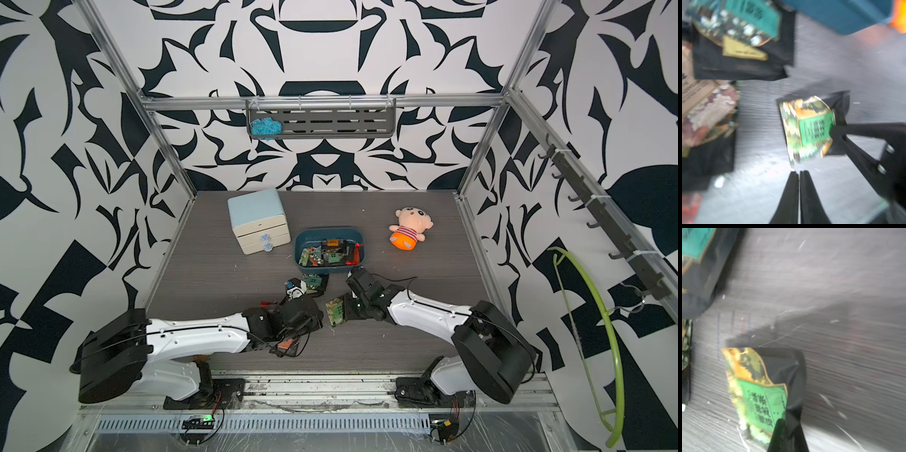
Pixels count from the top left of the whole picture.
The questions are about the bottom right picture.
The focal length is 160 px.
In this picture, how far from the camera is the spot at pixel 826,233 in millimeters? Answer: 100
In this picture, how far from the camera is the green-labelled tea bag at 761,396 in millimeters? Answer: 106
In this picture, how far from the camera is the spot at pixel 711,430 in millimeters? Answer: 160
In this picture, how far from the camera is the spot at pixel 808,361 in millimeters? Answer: 116
In this picture, how far from the camera is the spot at pixel 815,399 in millimeters? Answer: 119
In this picture, how far from the camera is the spot at pixel 696,450 in millimeters? Answer: 172
what depth is the spot at pixel 745,393 at
Answer in millimeters. Answer: 113
